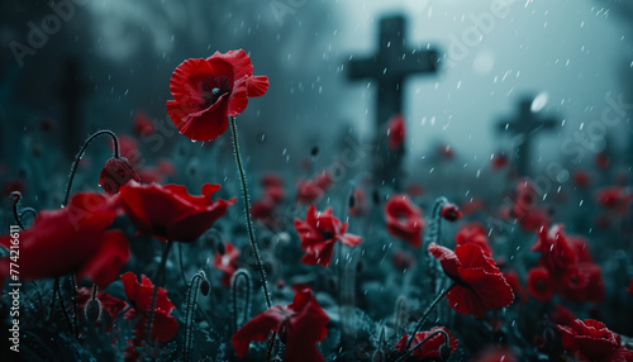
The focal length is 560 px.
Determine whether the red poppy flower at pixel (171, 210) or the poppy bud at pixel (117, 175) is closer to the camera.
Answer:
The red poppy flower
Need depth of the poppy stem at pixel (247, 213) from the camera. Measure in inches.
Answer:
18.3 in
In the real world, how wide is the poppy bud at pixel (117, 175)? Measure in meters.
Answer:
0.023 m
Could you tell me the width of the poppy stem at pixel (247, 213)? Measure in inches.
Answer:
0.1 in
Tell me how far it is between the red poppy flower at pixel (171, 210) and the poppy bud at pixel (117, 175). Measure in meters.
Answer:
0.108 m
